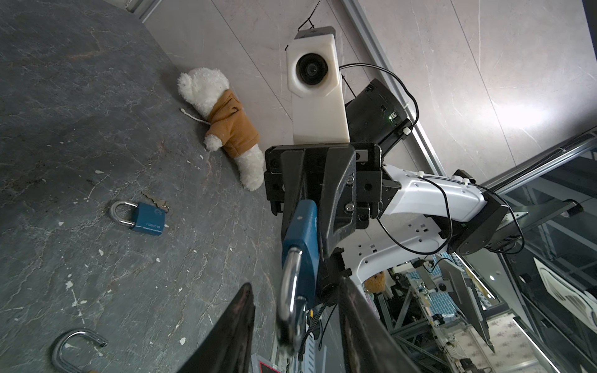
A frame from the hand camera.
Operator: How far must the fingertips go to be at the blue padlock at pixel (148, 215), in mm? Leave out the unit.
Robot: 276
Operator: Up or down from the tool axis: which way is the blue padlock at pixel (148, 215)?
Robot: down
